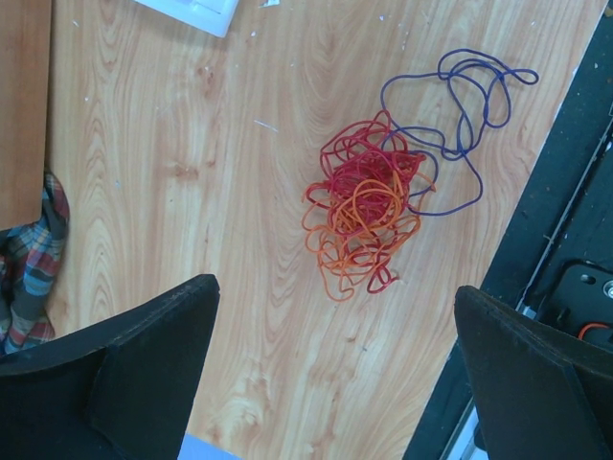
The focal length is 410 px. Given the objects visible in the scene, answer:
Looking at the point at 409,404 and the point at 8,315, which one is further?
the point at 8,315

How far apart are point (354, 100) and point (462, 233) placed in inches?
5.33

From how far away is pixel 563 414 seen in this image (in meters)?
0.072

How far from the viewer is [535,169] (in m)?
0.301

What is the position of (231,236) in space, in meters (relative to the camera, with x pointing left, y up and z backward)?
(0.070, -0.006, -0.398)

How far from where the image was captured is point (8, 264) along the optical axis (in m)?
0.471

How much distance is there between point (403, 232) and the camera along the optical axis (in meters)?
0.337

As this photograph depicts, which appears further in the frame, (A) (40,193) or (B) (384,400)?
(A) (40,193)

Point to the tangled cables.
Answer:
(367,205)

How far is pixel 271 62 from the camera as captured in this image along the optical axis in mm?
334

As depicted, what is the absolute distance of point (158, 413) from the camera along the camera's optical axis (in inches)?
4.10

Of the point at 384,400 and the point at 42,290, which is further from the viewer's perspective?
the point at 42,290

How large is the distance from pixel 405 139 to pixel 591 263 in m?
0.169

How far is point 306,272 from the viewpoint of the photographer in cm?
38.3

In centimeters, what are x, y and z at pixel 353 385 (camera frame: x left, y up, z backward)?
(-4.7, -15.4, -40.5)

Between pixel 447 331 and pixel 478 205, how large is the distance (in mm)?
116

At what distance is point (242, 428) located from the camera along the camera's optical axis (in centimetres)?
47.6

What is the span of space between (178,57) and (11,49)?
0.136 meters
